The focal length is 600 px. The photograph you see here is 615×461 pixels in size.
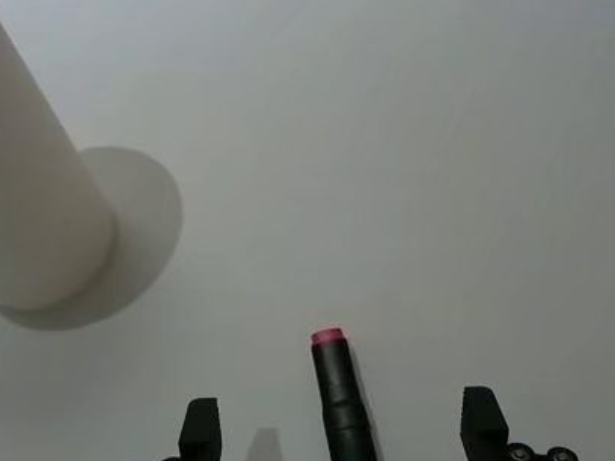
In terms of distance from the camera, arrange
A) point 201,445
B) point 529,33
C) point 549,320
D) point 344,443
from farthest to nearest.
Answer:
point 529,33 > point 549,320 > point 344,443 > point 201,445

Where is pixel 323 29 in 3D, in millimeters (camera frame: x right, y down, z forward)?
(8, -103, 306)

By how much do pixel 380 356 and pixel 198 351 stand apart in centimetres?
7.0

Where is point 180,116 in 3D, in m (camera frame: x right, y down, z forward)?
(-0.061, -0.055, 0.290)

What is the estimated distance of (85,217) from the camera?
0.756ft

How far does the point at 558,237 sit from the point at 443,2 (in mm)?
142

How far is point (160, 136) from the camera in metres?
0.286

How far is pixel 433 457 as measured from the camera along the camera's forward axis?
0.199m

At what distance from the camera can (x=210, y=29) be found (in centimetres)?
31.8

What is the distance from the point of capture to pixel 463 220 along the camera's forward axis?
24.0cm

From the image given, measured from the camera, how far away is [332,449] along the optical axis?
19.6 cm

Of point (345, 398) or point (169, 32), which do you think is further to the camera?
point (169, 32)

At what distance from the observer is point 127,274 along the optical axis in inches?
9.92

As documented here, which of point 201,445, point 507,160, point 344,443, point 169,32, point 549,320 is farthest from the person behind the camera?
point 169,32

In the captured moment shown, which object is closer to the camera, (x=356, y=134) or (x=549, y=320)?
(x=549, y=320)

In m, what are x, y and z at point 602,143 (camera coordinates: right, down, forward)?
(0.125, -0.037, 0.247)

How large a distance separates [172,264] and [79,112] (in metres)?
0.108

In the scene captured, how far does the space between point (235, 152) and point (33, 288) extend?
103mm

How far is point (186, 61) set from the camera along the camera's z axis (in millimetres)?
309

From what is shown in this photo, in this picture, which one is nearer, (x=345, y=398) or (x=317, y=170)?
(x=345, y=398)

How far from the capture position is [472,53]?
0.282 m

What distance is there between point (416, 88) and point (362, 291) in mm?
106

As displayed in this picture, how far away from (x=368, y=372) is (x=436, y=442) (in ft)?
0.110
